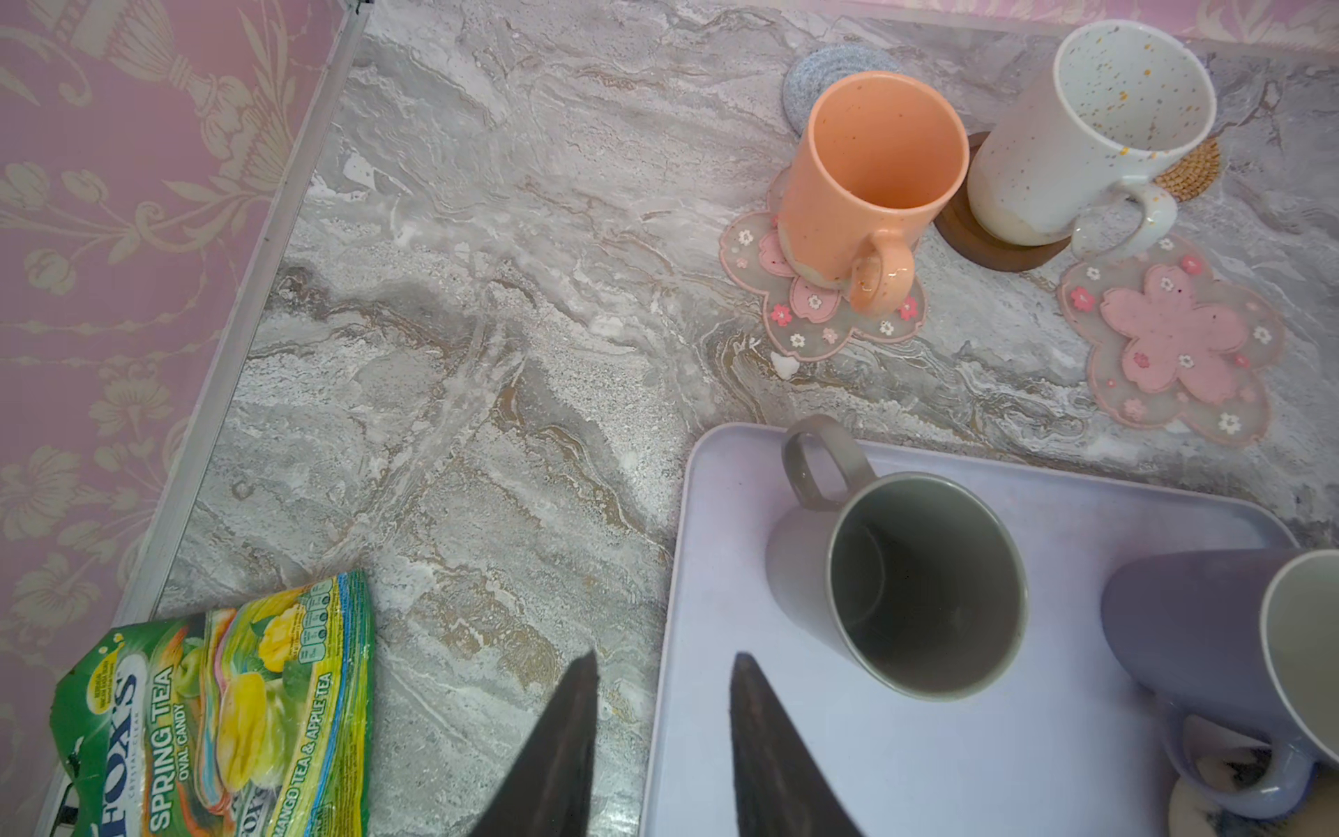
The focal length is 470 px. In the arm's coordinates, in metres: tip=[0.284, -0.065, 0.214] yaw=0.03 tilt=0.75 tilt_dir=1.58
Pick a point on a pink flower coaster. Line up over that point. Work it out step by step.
Pink flower coaster: pixel (818, 319)
Spot straight below the gripper: (652, 597)
Offset right in the image ≈ 0.118 m
Offset up in the image ≈ 0.176 m
Image right, in the arm's axes = (cos(yaw), sin(yaw)) = (cos(0.03), sin(0.03)) = (1.000, 0.030)
Image up, in the arm's axes = (-sin(yaw), cos(yaw)) = (-0.030, 1.000)
Move = offset right * image right + offset up * image up = 0.118 * (1.000, 0.030) + 0.176 * (-0.030, 1.000) = (0.113, 0.180) m
Target = tip + move = (0.284, -0.065) + (0.113, 0.180) = (0.397, 0.115) m
Length of the move = sqrt(0.113^2 + 0.180^2) = 0.213 m
Lined up before the move (within 0.02 m)? 0.213 >= 0.02, so no
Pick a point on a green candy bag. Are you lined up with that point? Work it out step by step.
Green candy bag: pixel (217, 710)
Spot straight below the gripper: (652, 597)
Offset right in the image ≈ -0.235 m
Offset up in the image ≈ -0.050 m
Image right, in the arm's axes = (cos(yaw), sin(yaw)) = (cos(0.03), sin(0.03)) = (1.000, 0.030)
Image up, in the arm's axes = (-sin(yaw), cos(yaw)) = (-0.030, 1.000)
Move = offset right * image right + offset up * image up = -0.235 * (1.000, 0.030) + (-0.050) * (-0.030, 1.000) = (-0.233, -0.057) m
Target = tip + move = (0.284, -0.065) + (-0.233, -0.057) = (0.051, -0.122) m
Length of the move = sqrt((-0.233)^2 + (-0.057)^2) = 0.240 m
Lined up (within 0.02 m)? 0.240 >= 0.02, so no
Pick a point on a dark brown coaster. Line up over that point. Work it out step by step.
Dark brown coaster: pixel (999, 250)
Spot straight below the gripper: (652, 597)
Offset right in the image ≈ 0.252 m
Offset up in the image ≈ 0.223 m
Image right, in the arm's axes = (cos(yaw), sin(yaw)) = (cos(0.03), sin(0.03)) = (1.000, 0.030)
Image up, in the arm's axes = (-sin(yaw), cos(yaw)) = (-0.030, 1.000)
Move = offset right * image right + offset up * image up = 0.252 * (1.000, 0.030) + 0.223 * (-0.030, 1.000) = (0.245, 0.231) m
Target = tip + move = (0.284, -0.065) + (0.245, 0.231) = (0.529, 0.166) m
Length of the move = sqrt(0.245^2 + 0.231^2) = 0.337 m
Lined up before the move (within 0.02 m)? 0.337 >= 0.02, so no
